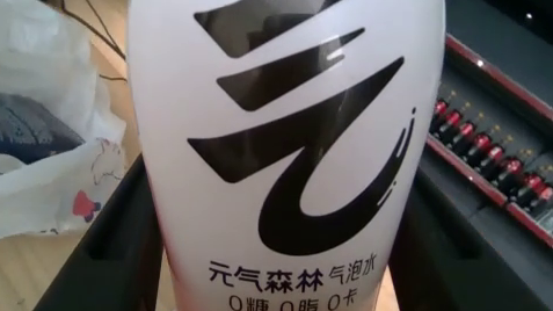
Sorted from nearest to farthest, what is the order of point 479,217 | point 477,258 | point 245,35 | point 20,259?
point 245,35, point 477,258, point 20,259, point 479,217

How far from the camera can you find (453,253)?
0.280ft

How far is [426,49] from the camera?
0.233 ft

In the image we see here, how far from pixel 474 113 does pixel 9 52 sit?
6.866ft

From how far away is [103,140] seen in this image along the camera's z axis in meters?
0.310

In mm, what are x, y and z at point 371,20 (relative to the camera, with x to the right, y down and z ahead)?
(15, -22, 63)

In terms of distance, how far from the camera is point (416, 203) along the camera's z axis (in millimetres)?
98

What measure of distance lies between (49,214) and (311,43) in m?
0.230

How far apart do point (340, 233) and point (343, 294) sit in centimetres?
1.8

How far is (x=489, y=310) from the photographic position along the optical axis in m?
0.070

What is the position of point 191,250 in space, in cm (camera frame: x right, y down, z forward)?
(-1.9, 2.1, 8.2)

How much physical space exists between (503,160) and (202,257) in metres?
2.099

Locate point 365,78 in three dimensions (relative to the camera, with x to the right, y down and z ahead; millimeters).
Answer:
(15, -13, 66)

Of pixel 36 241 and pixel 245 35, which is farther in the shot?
pixel 36 241

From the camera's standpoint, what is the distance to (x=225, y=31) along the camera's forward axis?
0.198 feet

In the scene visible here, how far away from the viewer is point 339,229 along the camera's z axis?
0.256ft

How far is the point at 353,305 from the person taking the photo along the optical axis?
0.092m

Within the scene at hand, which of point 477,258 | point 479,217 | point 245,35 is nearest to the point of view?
point 245,35

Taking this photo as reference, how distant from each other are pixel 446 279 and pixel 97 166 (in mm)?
286

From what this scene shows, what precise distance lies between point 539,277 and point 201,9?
2207 millimetres

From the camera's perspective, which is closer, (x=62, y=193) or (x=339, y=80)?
(x=339, y=80)

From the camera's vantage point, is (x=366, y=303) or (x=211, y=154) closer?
(x=211, y=154)

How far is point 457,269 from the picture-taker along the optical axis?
0.078m
